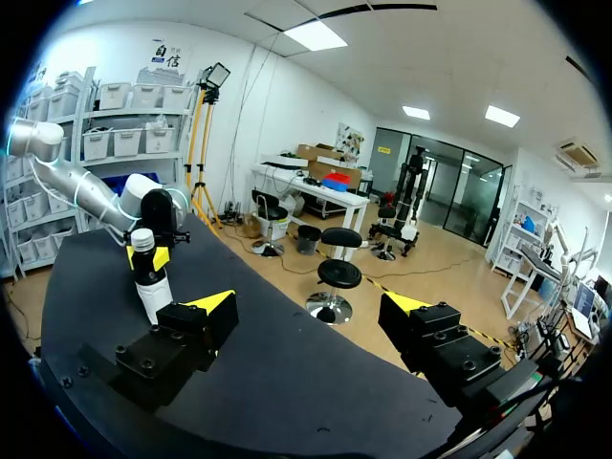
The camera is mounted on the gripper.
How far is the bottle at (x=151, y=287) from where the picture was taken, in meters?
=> Approximately 0.24 m.
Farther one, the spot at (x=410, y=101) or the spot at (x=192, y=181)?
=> The spot at (x=410, y=101).
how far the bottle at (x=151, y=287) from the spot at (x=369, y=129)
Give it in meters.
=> Approximately 5.54 m.
